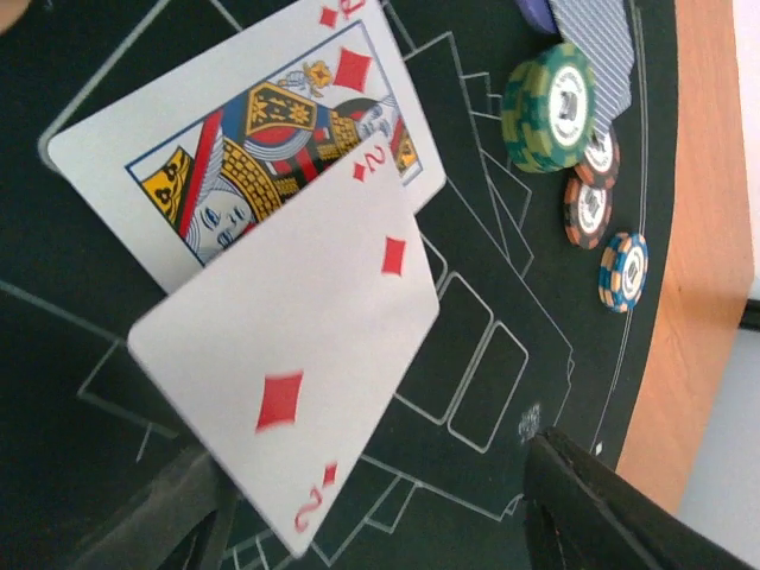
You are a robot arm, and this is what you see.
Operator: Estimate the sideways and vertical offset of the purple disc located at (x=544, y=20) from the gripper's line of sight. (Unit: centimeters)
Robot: 5cm right; 9cm up.
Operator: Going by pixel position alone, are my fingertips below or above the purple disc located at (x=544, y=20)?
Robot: Below.
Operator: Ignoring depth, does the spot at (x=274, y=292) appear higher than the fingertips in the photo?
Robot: Yes.
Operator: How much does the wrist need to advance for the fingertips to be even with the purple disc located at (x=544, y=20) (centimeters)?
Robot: About 12cm.
